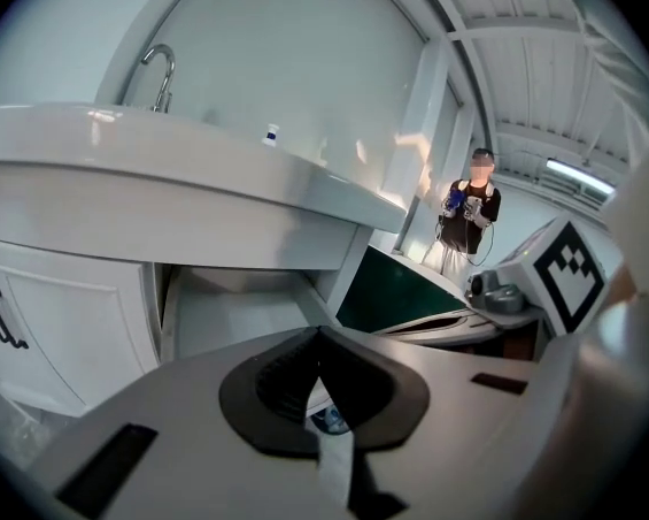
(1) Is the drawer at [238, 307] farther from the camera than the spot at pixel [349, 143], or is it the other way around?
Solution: The spot at pixel [349, 143]
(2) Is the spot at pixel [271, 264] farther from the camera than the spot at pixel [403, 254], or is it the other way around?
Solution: The spot at pixel [403, 254]
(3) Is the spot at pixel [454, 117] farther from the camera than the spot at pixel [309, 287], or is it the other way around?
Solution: The spot at pixel [454, 117]
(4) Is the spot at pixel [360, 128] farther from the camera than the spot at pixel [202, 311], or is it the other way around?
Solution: The spot at pixel [360, 128]
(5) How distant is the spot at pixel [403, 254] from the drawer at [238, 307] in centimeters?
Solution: Approximately 201.6 cm
